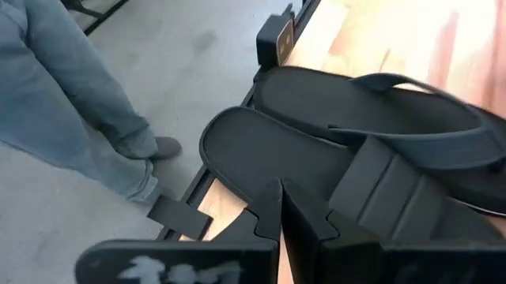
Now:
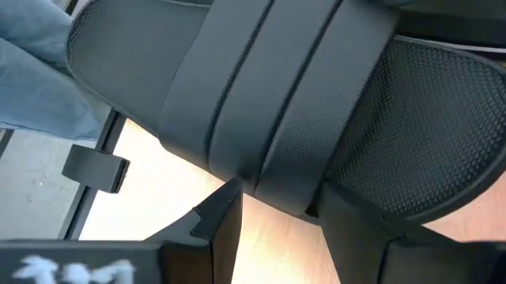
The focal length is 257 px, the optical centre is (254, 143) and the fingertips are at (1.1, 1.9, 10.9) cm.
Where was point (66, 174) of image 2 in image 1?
[150, 217]
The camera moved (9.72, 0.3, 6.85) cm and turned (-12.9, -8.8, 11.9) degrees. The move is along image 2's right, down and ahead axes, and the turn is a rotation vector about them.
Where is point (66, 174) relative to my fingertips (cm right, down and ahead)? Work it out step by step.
In image 1: (150, 217)
Lens distortion: small
Without the rotation = (150, 217) rotated by (12.9, 8.8, -11.9) degrees = (207, 170)
Disparity in x = 207 - 66 = 141 px
Pixels from centre = 207 - 254 = -47 px
Depth = (focal length · move right - pixels from centre · move ahead) / disparity = (257 · 9.72 - (-47) · 6.85) / 141 = (2498.04 - (-321.95)) / 141 = 2819.99 / 141 = 20.0 cm
Right of the camera ≈ -14.9 cm
Down from the camera ≈ 2.4 cm
From the fingertips = (right, down, depth) - fingertips = (-14.9, 2.4, 20.0) - (1.1, 1.9, 10.9) = (-16.0, 0.5, 9.1) cm
Would the fingertips close on that exact spot? no
